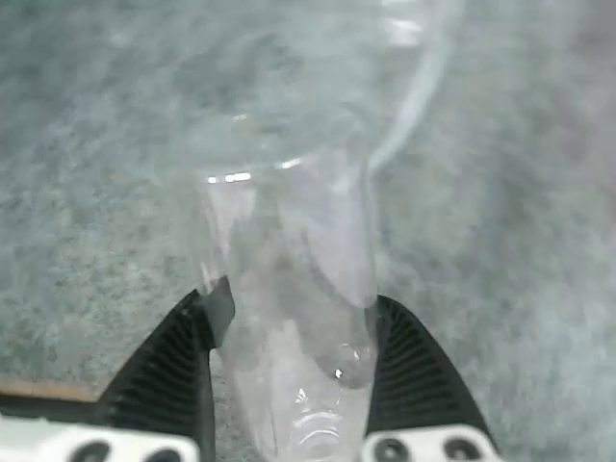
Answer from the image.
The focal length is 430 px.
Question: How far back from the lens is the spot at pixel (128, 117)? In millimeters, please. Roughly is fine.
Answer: about 135mm

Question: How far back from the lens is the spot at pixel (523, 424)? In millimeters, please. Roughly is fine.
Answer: about 183mm

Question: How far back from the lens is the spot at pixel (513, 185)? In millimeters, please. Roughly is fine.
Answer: about 152mm

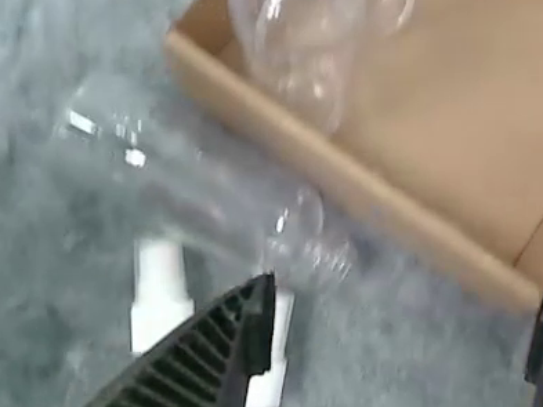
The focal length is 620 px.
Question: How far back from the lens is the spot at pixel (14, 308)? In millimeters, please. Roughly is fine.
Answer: about 254mm

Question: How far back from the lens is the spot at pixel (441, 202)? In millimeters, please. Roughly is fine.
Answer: about 260mm

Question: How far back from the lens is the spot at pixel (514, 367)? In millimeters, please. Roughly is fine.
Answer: about 241mm

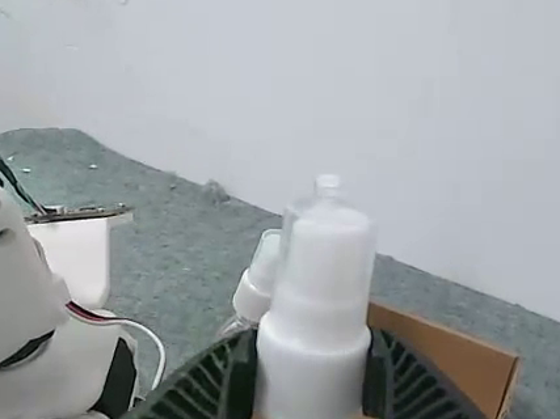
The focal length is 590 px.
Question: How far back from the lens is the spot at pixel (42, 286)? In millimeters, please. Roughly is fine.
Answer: about 211mm

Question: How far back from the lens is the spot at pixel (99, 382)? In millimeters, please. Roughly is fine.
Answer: about 226mm

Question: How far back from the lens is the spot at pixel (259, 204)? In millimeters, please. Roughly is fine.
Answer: about 762mm

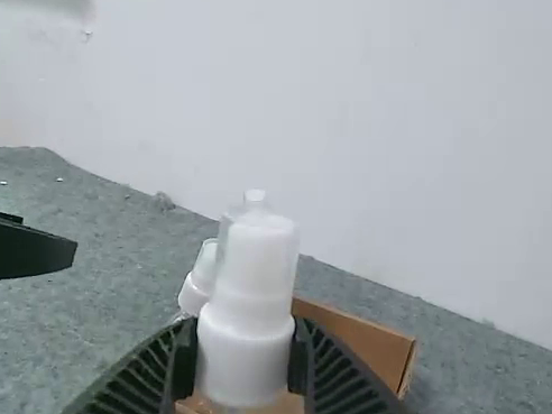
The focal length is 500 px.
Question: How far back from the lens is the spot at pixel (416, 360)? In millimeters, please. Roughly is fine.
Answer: about 453mm

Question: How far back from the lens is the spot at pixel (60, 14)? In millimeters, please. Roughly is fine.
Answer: about 781mm

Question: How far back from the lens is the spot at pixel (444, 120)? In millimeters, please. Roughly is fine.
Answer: about 557mm

